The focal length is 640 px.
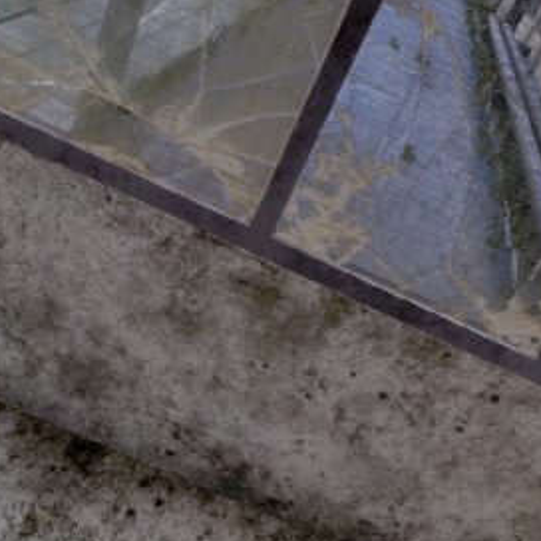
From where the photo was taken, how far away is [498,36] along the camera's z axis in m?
28.0

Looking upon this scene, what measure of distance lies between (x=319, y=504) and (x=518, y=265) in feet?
43.5

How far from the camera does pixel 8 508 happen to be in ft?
5.78

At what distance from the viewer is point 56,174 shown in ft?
4.88

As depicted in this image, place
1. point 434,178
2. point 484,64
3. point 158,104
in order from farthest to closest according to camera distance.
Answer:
point 484,64, point 434,178, point 158,104

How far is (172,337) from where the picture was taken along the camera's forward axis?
1675 mm

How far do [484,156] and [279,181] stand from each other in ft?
60.1

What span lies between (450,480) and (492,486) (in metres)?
0.11

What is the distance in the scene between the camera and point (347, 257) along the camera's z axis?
1172 centimetres

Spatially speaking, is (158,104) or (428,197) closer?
(158,104)

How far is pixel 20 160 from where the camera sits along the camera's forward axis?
4.90 feet

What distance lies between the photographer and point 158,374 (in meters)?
1.76

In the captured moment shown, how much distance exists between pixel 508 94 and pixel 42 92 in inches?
617

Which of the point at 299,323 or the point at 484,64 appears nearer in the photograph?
the point at 299,323

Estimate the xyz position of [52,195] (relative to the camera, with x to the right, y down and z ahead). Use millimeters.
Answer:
(-479, -180, 1525)

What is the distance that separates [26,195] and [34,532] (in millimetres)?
814

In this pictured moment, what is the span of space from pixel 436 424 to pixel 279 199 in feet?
2.34

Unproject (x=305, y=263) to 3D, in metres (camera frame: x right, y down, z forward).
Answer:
(0.09, -0.02, 1.46)

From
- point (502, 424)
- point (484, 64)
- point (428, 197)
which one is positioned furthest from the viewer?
point (484, 64)

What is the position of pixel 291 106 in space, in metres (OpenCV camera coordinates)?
(0.58, -4.23, 15.91)

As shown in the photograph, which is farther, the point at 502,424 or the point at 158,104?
the point at 158,104

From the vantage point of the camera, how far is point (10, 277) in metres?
1.69

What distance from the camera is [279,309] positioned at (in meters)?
1.55
